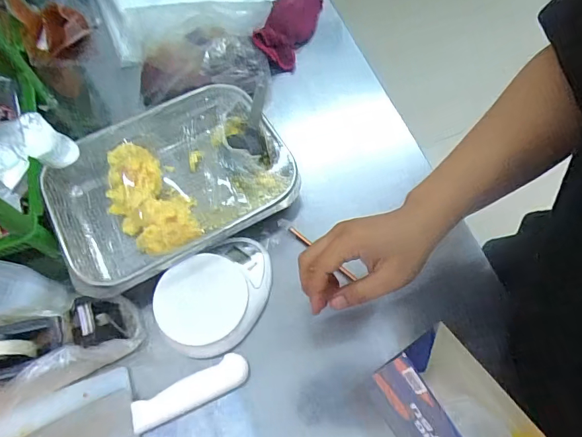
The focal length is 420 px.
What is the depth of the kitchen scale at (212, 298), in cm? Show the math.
Endpoints: (225, 240), (225, 353)
Physical size: about 13.4 cm
Apparent size = 353 - 240 = 113 px
Depth = focal length * physical size / apparent size = 420 * 13.4 / 113 = 49.8 cm
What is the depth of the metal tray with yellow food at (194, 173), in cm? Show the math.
Endpoints: (56, 238), (274, 128)
Physical size: about 32.3 cm
Apparent size = sqrt((274 - 56)^2 + (238 - 128)^2) = 244 px
Depth = focal length * physical size / apparent size = 420 * 32.3 / 244 = 55.6 cm
